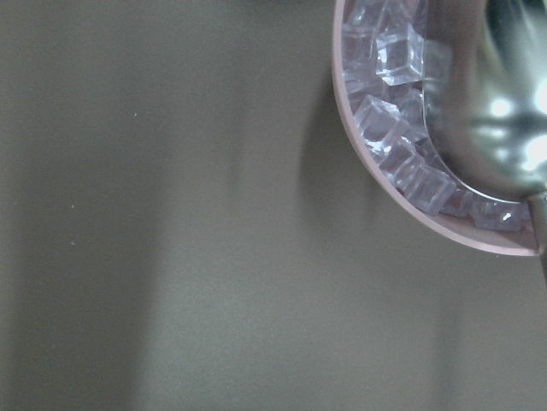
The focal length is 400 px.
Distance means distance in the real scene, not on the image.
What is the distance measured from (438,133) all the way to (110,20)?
0.220 m

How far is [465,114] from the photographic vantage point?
0.655 ft

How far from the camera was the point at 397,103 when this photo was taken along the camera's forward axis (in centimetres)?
21.8

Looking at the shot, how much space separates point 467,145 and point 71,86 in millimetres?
247

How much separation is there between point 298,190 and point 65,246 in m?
0.167

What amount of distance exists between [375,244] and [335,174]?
0.060 meters

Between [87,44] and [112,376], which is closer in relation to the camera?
[87,44]

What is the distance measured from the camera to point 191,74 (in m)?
0.270

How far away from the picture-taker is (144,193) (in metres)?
0.275

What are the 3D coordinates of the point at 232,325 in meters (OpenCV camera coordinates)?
(-0.031, 0.089, 0.288)

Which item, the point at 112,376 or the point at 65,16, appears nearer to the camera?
the point at 65,16

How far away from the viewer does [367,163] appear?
18.9 centimetres

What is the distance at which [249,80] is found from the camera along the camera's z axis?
0.273m

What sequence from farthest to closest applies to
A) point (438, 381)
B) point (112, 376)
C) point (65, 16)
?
point (438, 381) → point (112, 376) → point (65, 16)

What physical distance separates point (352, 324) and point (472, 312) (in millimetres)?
94

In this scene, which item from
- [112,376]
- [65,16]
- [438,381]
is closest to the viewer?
[65,16]

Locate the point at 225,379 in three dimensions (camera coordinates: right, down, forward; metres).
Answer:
(-0.036, 0.129, 0.292)

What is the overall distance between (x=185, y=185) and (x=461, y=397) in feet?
0.879

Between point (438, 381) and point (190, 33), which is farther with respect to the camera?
point (438, 381)

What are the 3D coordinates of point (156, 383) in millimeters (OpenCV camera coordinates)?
(-86, 130, 288)

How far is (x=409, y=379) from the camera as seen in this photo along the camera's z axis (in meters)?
0.304

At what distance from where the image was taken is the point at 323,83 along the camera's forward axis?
0.278m

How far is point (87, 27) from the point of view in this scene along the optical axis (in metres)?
0.261
